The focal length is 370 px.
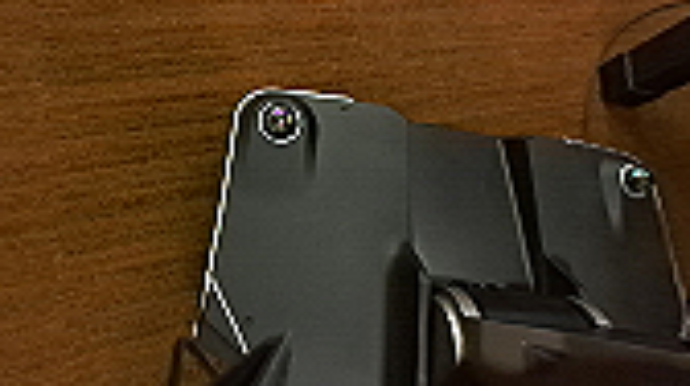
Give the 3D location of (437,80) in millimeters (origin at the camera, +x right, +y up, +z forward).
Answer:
(209, 255, 840)

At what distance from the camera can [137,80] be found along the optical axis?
2.297ft

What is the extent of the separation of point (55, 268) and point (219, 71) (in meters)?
0.451

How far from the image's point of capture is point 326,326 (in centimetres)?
40.2

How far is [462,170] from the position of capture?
54.0cm

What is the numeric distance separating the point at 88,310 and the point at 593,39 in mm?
1230

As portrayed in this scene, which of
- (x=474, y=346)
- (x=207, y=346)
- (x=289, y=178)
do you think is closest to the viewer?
(x=474, y=346)

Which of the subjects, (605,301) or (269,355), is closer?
(269,355)

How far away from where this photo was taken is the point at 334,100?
490 mm

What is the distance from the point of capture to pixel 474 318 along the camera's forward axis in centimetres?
34.5

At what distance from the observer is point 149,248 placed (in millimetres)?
659

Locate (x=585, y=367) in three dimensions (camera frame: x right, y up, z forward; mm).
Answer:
(178, -129, 275)

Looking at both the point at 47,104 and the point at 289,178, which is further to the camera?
the point at 47,104

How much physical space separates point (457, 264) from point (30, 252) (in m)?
0.684

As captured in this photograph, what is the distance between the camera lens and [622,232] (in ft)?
1.793

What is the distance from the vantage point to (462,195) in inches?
20.73

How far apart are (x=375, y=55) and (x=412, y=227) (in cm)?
48.0

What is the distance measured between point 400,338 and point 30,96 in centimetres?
74.6

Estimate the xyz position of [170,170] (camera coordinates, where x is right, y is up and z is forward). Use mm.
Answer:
(-322, 42, 689)

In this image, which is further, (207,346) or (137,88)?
(137,88)

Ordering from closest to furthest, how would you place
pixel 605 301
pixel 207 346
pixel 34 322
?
pixel 207 346 < pixel 605 301 < pixel 34 322

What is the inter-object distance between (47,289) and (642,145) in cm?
128.0

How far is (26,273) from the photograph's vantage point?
24.19 inches
